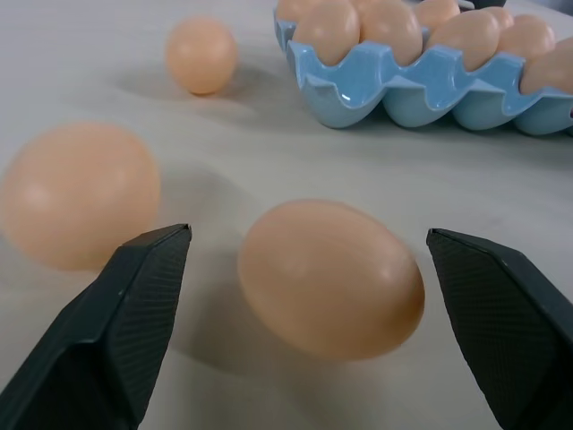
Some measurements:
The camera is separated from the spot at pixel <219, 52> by 19 centimeters.
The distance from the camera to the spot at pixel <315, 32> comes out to 21 centimeters.
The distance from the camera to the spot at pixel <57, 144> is 10 centimeters.
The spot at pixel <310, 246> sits 9 centimeters from the camera.
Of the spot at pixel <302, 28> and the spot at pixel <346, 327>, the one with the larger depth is the spot at pixel <302, 28>.
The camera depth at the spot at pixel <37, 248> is 9 centimeters.
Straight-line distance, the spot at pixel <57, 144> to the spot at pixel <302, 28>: 17 centimeters.
